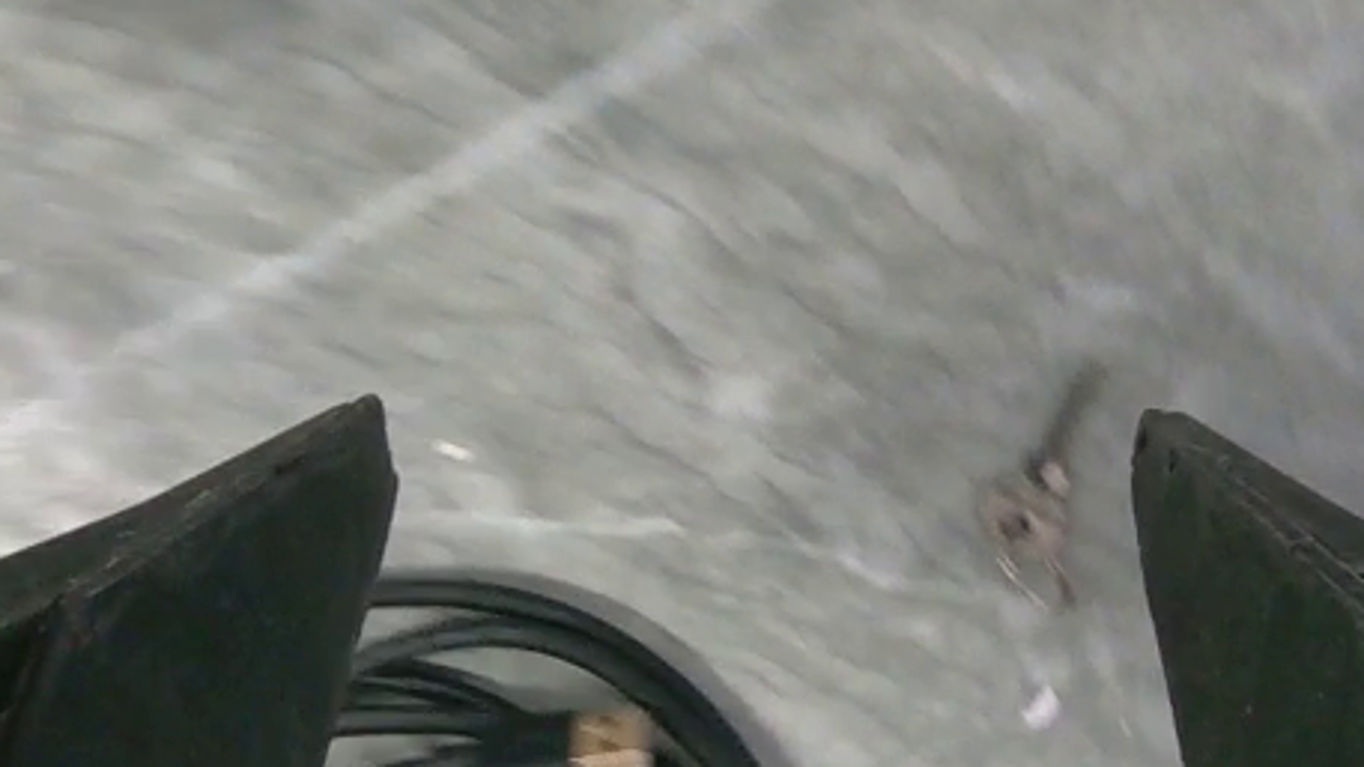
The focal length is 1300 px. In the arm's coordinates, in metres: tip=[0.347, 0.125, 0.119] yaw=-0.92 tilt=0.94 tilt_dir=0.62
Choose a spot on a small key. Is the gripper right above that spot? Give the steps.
Small key: at (1022, 508)
Spot straight below the gripper: (755, 410)
Gap right in the image ≈ 0.054 m
Gap up in the image ≈ -0.020 m
Image right, in the arm's axes = (cos(yaw), sin(yaw)) = (cos(-0.92), sin(-0.92)) = (0.606, -0.796)
Image up, in the arm's axes = (-sin(yaw), cos(yaw)) = (0.796, 0.606)
Move = gap right · image right + gap up · image up = 0.054 · (0.606, -0.796) + (-0.020) · (0.796, 0.606) = (0.017, -0.055) m
Target = tip + move = (0.347, 0.125) + (0.017, -0.055) = (0.364, 0.070) m
Distance to move = √(0.017² + (-0.055)²) = 0.058 m
Lined up (within 0.02 m)? 0.058 ≥ 0.02, so no
